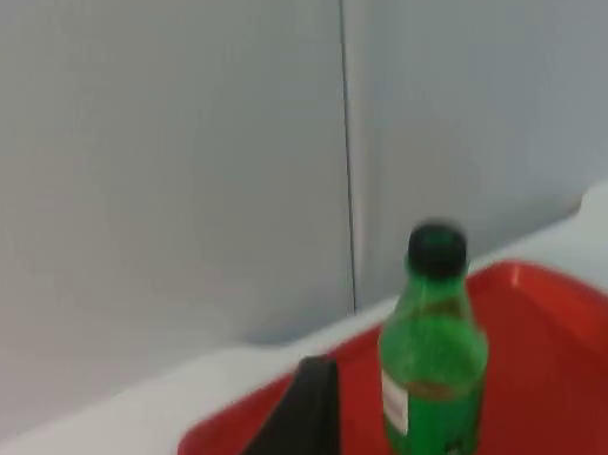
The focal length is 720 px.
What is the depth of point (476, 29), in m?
0.56
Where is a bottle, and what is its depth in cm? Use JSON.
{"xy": [432, 341], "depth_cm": 36.5}
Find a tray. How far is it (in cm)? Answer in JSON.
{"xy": [594, 396], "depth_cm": 56.5}
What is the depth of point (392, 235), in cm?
65.5
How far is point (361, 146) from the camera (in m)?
0.57
